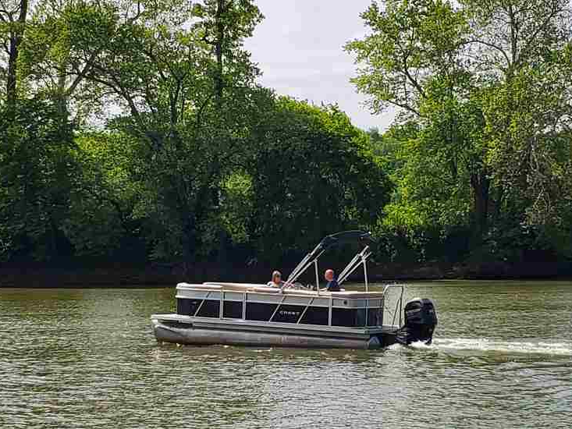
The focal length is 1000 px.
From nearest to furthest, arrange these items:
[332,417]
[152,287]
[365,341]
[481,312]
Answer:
[332,417] → [365,341] → [481,312] → [152,287]

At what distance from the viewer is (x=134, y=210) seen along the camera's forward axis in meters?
67.7

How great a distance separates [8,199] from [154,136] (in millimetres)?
10862

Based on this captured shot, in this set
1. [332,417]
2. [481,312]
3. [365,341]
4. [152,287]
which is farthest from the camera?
[152,287]

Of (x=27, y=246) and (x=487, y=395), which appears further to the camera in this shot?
(x=27, y=246)

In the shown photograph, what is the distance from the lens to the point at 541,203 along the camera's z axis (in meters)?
68.1

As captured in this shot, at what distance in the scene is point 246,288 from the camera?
1274 inches

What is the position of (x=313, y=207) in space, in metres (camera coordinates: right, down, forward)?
(1.89, -0.46, 69.28)

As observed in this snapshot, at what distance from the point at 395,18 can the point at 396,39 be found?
1.69 meters

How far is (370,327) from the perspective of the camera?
30979 mm

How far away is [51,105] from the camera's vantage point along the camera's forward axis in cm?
6890

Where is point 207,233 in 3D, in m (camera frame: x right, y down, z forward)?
(-5.33, 1.30, 68.06)

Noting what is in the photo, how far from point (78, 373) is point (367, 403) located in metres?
8.78

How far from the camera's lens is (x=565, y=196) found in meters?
68.4

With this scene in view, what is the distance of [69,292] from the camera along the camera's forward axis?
58.6 meters

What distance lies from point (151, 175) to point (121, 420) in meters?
47.1

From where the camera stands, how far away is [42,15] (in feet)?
234

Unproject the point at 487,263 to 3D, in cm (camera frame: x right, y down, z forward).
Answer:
(1464, 355, 7284)

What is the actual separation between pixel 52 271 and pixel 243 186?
14691mm

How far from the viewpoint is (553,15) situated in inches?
2799

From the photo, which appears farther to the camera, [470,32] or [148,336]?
[470,32]

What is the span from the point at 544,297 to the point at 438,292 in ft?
20.5

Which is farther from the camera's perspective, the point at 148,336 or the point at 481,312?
the point at 481,312
